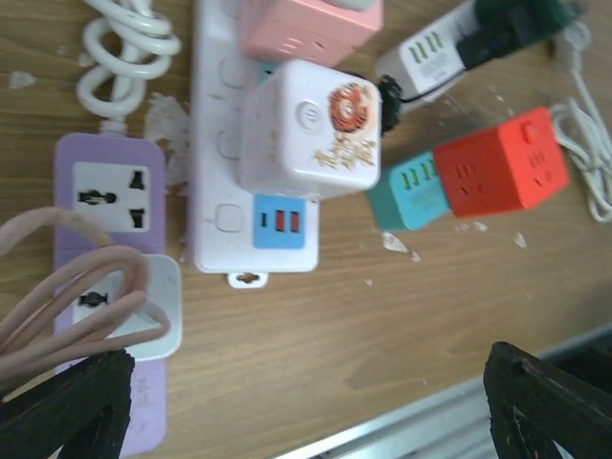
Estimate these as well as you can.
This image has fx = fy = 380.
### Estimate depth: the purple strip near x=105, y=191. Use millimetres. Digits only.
183

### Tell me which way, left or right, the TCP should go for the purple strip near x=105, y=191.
left

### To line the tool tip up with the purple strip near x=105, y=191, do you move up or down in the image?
up

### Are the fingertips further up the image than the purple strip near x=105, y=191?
no

